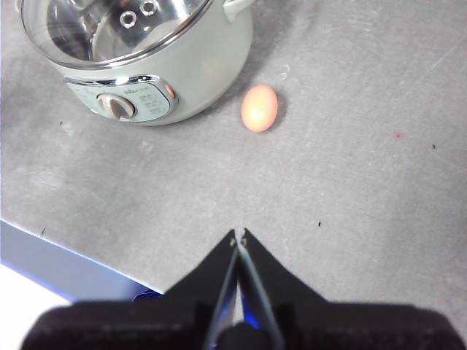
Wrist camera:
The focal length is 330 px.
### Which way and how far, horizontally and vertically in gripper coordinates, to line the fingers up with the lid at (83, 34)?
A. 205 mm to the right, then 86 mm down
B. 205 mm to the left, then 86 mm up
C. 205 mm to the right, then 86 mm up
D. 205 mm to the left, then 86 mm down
B. 205 mm to the left, then 86 mm up

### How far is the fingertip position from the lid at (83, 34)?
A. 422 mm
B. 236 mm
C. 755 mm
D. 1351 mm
A. 422 mm

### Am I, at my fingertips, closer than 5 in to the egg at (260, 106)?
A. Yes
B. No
B. No

